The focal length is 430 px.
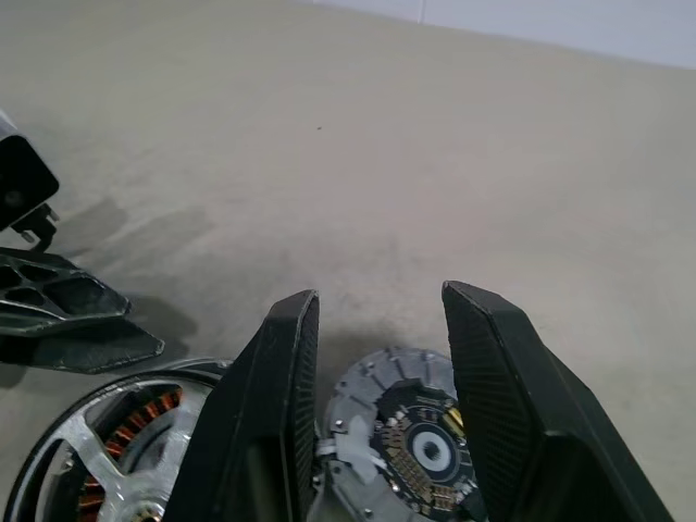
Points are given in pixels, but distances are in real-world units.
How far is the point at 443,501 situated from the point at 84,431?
13.2cm

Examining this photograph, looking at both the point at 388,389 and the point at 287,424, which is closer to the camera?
the point at 287,424

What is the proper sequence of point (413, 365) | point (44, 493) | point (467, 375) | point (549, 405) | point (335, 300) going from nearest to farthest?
point (549, 405), point (467, 375), point (44, 493), point (413, 365), point (335, 300)

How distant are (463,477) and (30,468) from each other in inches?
6.06

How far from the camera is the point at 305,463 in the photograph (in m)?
0.07

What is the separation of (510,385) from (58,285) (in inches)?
6.15

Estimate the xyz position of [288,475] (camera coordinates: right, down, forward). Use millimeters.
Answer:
(-8, 32, 63)

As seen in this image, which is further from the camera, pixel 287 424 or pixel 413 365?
pixel 413 365

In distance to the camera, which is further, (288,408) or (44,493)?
(44,493)

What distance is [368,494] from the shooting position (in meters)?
0.15

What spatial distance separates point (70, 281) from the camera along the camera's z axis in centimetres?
15.6

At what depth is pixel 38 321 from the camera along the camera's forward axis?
0.480 ft

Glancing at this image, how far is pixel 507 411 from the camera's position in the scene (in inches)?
2.59

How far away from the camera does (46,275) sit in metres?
0.15

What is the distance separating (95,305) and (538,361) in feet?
0.51

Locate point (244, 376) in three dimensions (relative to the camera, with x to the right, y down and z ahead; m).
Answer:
(-0.016, 0.018, 0.067)

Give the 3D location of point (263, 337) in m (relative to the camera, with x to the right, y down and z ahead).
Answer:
(-0.014, 0.013, 0.074)

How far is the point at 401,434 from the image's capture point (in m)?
0.17

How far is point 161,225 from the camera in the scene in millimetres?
278

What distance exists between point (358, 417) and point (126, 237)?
19.1cm

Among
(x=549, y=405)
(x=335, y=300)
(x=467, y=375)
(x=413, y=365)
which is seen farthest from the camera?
(x=335, y=300)

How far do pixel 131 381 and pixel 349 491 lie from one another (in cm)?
9.1

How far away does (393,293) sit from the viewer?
0.24 metres
